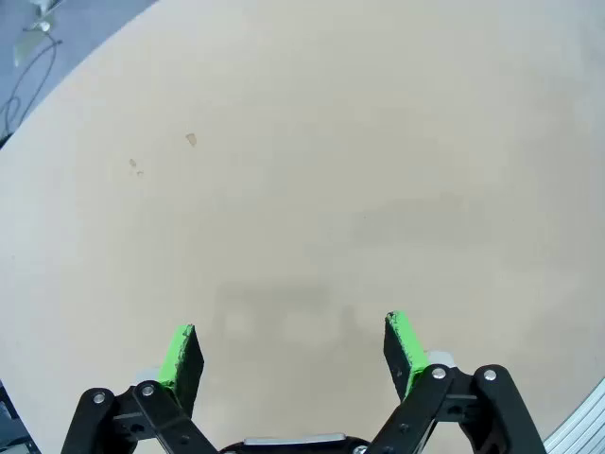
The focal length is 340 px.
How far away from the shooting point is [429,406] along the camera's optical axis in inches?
3.22

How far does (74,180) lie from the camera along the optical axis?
0.931ft

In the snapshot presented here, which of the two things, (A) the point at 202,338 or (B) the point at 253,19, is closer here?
(A) the point at 202,338

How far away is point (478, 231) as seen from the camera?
9.49 inches

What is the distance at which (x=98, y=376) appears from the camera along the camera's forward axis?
258 mm

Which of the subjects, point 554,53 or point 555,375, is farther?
point 554,53

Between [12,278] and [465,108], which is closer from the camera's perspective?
[465,108]

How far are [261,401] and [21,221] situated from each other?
316 mm

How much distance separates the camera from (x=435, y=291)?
0.240 meters

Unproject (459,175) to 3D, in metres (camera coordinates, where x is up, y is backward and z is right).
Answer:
(0.044, -0.247, 0.124)

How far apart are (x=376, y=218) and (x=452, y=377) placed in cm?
16.7

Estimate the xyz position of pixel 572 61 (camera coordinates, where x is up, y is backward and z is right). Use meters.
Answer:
(0.180, -0.247, 0.285)

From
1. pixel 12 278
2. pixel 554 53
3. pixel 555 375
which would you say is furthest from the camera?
pixel 12 278

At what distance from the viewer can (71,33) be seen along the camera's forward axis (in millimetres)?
1452

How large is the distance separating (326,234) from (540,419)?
0.253m

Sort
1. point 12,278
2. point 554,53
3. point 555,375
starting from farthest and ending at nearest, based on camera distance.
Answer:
point 12,278 > point 554,53 > point 555,375

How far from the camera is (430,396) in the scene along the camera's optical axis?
85mm

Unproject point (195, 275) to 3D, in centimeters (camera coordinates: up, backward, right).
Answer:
(-3.4, -26.0, -8.4)

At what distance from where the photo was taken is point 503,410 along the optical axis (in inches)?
2.94

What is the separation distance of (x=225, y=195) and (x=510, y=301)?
24.2 cm

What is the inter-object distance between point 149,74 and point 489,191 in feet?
1.062

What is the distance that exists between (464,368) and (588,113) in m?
0.275

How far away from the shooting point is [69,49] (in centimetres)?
143.3
